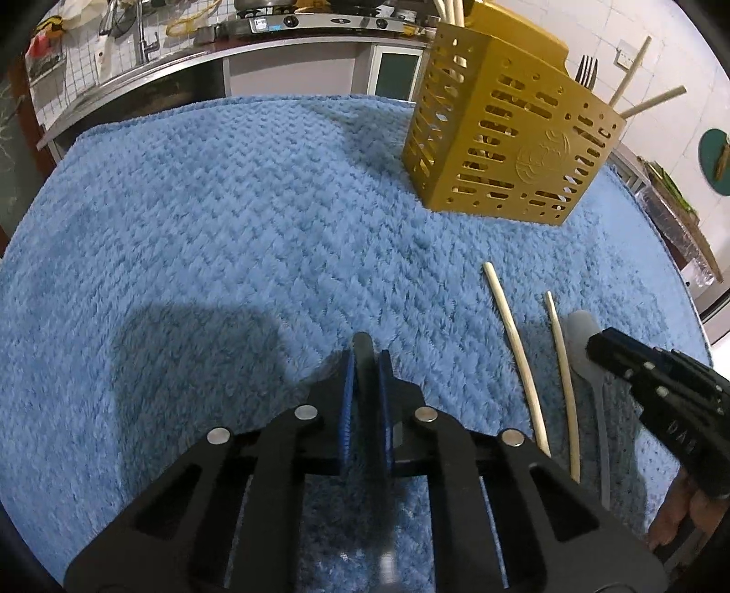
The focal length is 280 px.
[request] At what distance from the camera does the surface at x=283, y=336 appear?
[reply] 12.8 cm
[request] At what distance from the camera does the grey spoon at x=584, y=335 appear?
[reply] 15.0 cm
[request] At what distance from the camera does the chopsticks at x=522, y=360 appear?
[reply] 13.5 cm
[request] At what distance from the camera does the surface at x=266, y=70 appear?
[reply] 68.8 cm
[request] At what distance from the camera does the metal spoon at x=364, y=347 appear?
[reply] 12.8 cm
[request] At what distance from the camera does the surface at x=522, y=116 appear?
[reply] 12.7 cm
